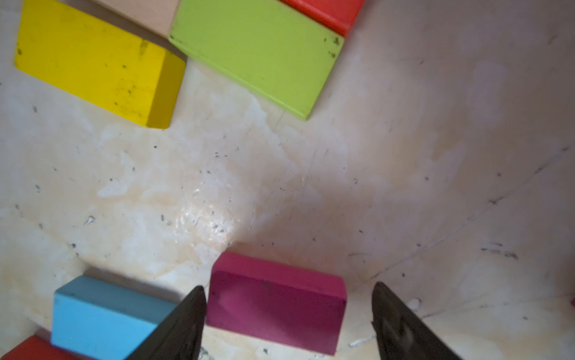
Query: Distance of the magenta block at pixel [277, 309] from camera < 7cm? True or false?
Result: false
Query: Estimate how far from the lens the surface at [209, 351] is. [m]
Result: Estimated at 0.117m.
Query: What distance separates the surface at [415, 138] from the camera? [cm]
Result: Around 9.4cm.
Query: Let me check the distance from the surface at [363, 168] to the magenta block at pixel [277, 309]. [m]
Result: Approximately 0.070m.
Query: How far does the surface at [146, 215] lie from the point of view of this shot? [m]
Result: 0.108m.
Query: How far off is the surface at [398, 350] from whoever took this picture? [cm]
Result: It's about 8.3cm away.
